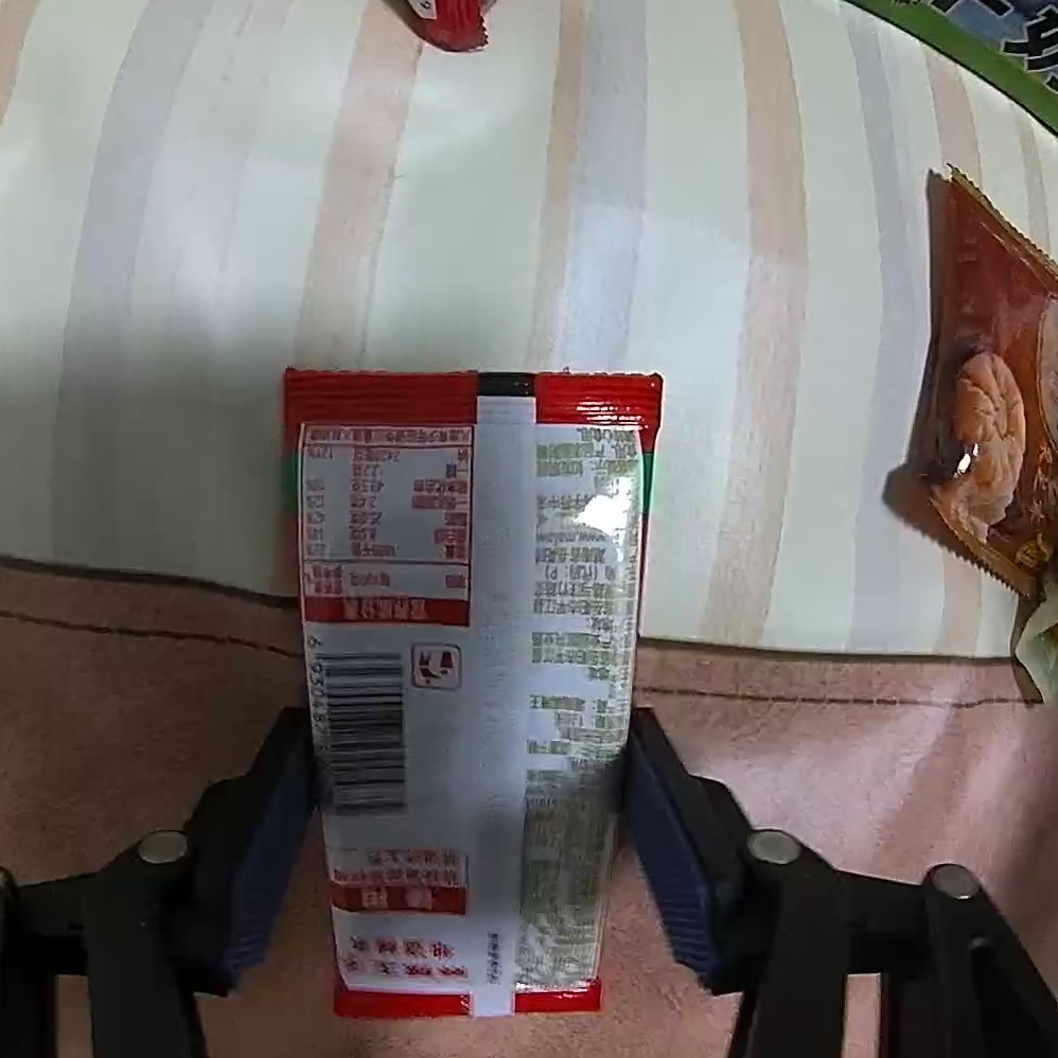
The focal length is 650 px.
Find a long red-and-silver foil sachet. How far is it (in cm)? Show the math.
Location: (470, 677)
Edges: (307, 695), (630, 695)
Apparent span = 630 - 307 = 323 px
True span: about 5.2 cm
Distance from the camera = focal length * true span / apparent span = 650 * 5.2 / 323 = 10.5 cm
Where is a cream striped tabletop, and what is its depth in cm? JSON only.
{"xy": [56, 180], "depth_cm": 8.8}
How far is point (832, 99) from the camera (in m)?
0.095
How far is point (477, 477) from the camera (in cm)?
9.6
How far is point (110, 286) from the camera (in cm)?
9.2
